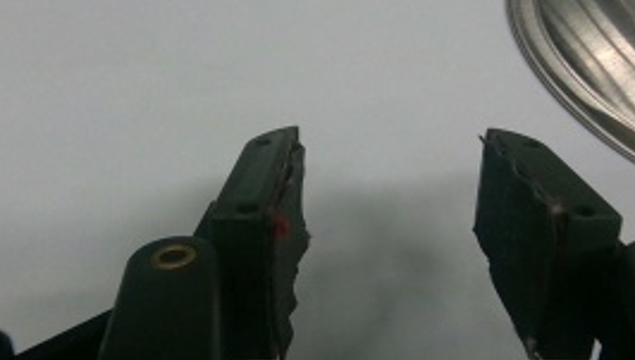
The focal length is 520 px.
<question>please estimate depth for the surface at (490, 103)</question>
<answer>6.0 inches</answer>
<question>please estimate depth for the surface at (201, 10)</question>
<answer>6.7 inches</answer>
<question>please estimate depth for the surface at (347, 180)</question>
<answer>5.3 inches</answer>
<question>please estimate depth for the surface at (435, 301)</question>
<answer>4.6 inches</answer>
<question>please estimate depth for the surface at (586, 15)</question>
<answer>6.8 inches</answer>
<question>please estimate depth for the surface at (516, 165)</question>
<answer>3.2 inches</answer>
